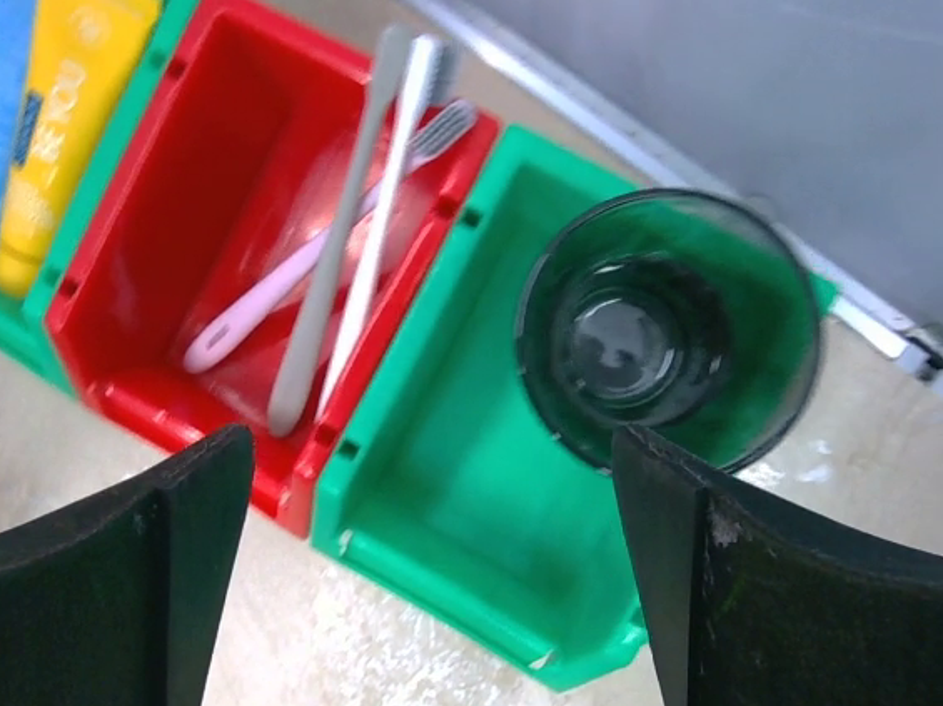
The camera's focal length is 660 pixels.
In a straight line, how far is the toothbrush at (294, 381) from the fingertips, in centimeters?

The distance separating the toothbrush at (294, 381) from the fingertips is 14.6 cm.

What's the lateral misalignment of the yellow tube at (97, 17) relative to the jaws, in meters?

The horizontal offset in the image from the tool tip to the yellow tube at (97, 17) is 0.131 m left.

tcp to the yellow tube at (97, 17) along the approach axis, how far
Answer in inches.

The gripper's remaining advance to be level with the yellow tube at (97, 17) is 7.2 in.

